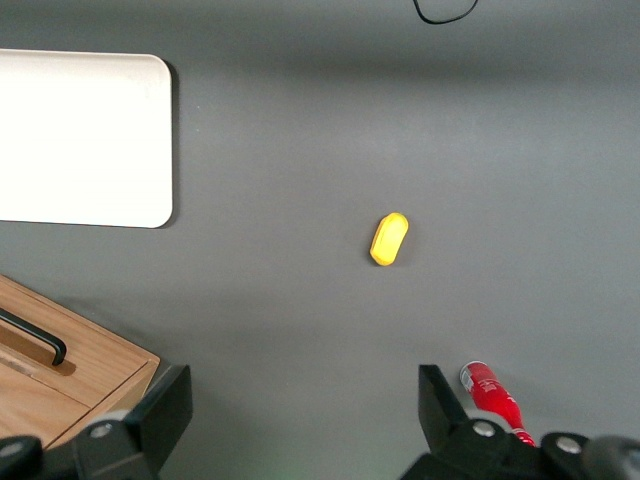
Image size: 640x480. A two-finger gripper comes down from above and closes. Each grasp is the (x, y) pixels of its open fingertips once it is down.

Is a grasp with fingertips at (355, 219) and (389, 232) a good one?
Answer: No

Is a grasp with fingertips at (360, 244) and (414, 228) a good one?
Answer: Yes

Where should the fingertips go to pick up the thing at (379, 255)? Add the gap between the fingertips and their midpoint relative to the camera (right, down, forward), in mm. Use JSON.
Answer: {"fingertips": [[369, 229], [403, 244]], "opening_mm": 59, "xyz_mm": [98, -6, 613]}

